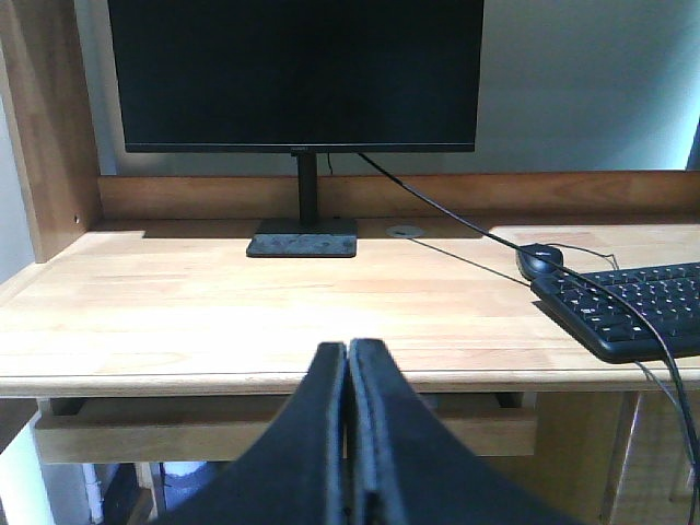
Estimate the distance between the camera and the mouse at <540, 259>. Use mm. 710 millimetres
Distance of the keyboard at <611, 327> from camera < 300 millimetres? no
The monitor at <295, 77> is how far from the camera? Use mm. 796 millimetres
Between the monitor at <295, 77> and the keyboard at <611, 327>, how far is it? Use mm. 535 millimetres
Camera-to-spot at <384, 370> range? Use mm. 105 millimetres
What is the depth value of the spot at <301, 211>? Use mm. 965 millimetres
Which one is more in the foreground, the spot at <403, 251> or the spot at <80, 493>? the spot at <403, 251>
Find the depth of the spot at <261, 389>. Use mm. 541 millimetres
